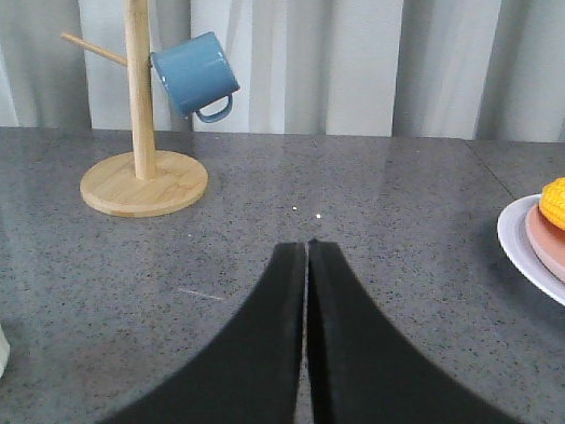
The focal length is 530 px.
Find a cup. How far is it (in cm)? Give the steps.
Location: (194, 72)
Edge pixels: (168, 94), (229, 66)
Span in the image = sqrt((229 - 168)**2 + (94 - 66)**2) = 67 px
Physical span ~ 6.5 cm
Distance from the camera = focal length * physical span / span in the image = 530 * 6.5 / 67 = 51.4 cm
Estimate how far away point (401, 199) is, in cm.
60.4
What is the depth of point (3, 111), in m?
0.69
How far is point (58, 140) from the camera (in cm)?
67.3
